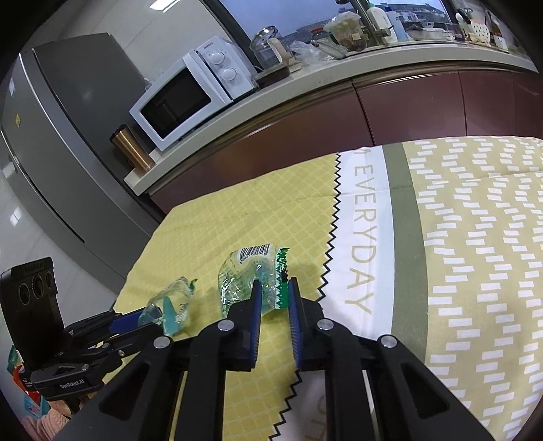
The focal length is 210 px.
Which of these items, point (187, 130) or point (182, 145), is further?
point (187, 130)

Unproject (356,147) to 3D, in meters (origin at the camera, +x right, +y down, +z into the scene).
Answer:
(0.217, -0.228, 0.477)

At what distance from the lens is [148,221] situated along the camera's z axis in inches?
26.41

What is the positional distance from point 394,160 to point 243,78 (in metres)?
0.607

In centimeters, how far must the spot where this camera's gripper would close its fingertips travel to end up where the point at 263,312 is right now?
1.7

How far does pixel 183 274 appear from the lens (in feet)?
0.750

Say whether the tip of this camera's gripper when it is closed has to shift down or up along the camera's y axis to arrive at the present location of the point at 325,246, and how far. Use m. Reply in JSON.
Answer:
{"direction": "up", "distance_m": 0.028}

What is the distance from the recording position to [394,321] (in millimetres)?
97

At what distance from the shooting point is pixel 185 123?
631 mm

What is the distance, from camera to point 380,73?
32.6 centimetres

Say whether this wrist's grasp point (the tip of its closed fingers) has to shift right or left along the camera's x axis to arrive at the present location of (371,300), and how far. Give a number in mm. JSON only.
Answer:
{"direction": "right", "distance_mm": 59}

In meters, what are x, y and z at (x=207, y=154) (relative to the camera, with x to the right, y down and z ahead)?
(-0.181, -0.224, 0.527)

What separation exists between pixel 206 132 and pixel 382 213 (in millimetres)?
487

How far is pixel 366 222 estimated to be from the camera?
0.150m

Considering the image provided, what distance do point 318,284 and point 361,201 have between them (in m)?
0.080

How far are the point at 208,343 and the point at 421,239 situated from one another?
139 mm

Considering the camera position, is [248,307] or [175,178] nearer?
[248,307]

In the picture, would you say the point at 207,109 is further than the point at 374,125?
Yes

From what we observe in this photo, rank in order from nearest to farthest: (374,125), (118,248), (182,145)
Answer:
(374,125)
(182,145)
(118,248)

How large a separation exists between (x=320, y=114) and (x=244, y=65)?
35.6 centimetres

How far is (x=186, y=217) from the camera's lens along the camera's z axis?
0.327 metres

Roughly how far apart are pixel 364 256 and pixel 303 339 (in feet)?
0.279

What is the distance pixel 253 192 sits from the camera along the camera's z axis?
0.852 feet

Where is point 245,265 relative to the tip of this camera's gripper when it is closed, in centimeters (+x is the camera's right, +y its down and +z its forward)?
(-1.9, -1.6, 0.9)

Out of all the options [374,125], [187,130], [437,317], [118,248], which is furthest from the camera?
[118,248]

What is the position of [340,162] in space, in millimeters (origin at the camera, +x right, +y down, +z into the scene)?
(70, -75, 198)

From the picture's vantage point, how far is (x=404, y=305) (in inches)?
3.91
